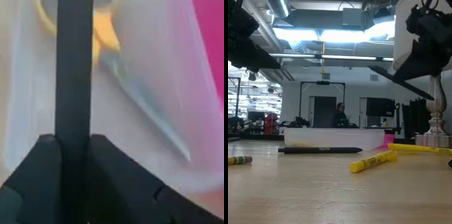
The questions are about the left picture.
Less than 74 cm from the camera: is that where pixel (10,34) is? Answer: Yes
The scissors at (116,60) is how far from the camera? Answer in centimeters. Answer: ~29.8 cm
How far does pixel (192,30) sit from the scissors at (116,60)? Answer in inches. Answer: ~2.3 in
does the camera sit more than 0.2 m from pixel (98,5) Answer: Yes
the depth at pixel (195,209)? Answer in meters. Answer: ~0.071 m
